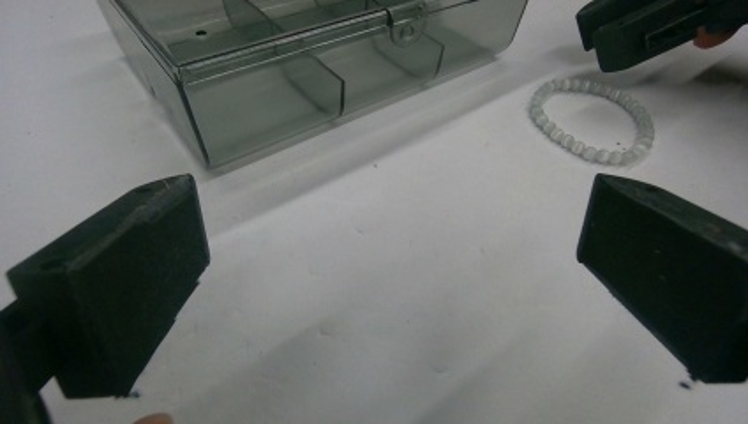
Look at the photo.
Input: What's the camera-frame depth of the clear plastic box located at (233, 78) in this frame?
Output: 0.127 m
